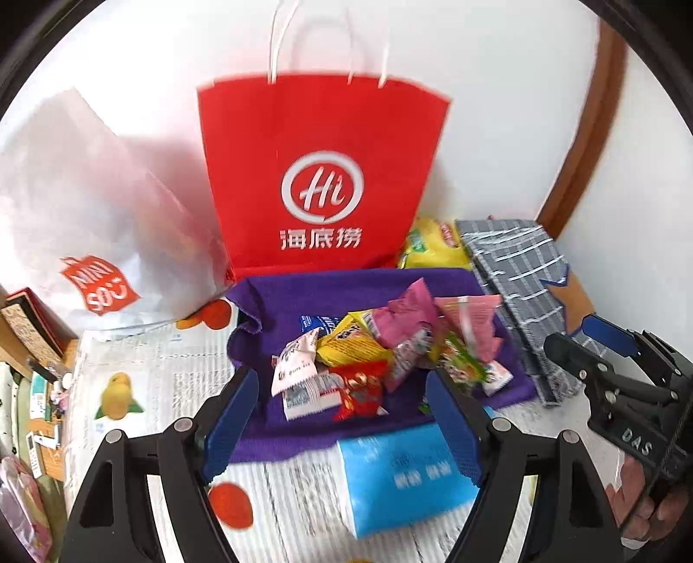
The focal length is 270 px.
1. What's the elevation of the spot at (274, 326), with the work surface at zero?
0.0 centimetres
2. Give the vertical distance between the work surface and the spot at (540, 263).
4.7 centimetres
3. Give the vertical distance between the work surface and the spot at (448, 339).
4.6 centimetres
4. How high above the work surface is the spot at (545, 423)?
0.0 centimetres
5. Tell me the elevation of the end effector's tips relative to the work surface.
15.4 centimetres
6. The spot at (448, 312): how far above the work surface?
5.9 centimetres
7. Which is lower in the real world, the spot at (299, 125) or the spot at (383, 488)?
the spot at (383, 488)
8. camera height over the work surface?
27.6 centimetres
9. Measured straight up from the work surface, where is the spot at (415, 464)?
5.9 centimetres
